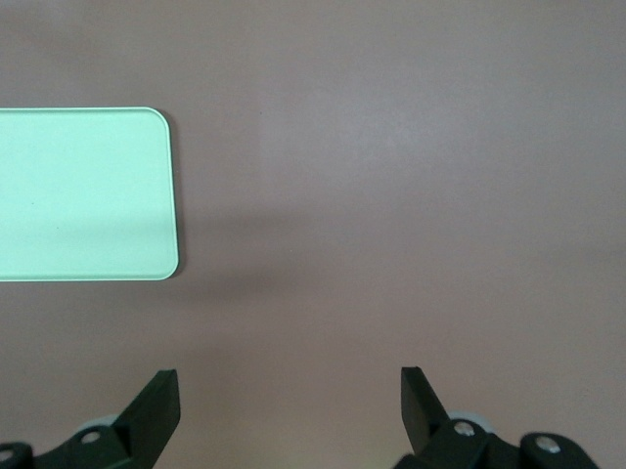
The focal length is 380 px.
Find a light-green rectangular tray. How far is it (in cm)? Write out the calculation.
Pixel: (88, 212)
Opposite edges: (89, 108), (89, 279)
Size in pixels = 279 - 108 = 171 px
Physical size ≈ 26.7 cm
Depth = focal length × physical size / size in pixels = 380 × 26.7 / 171 = 59.3 cm
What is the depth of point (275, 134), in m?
0.573
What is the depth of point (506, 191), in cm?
58.7
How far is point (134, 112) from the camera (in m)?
0.563
